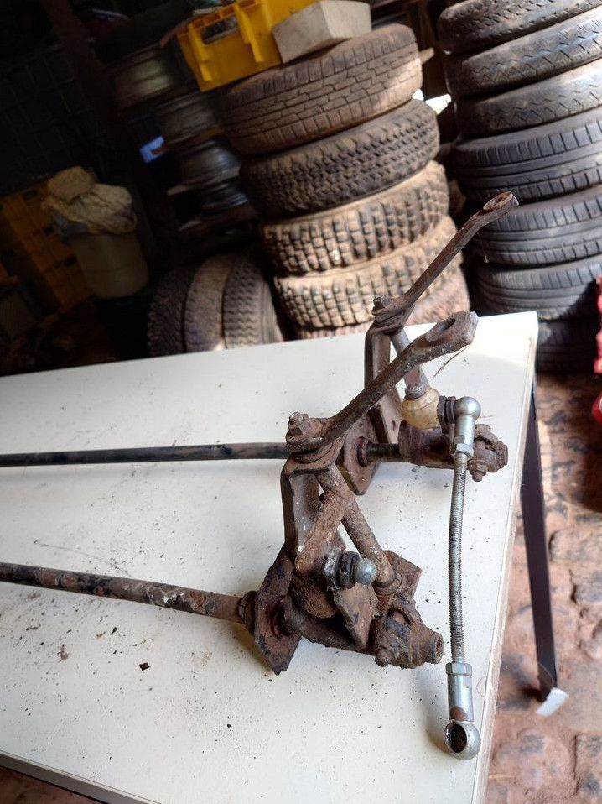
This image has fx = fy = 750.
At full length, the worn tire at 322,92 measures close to 0.6 meters.
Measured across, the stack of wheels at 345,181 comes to 0.6 meters.
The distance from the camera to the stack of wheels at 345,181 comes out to 2.1 meters.
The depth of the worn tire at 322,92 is 2.0 meters.
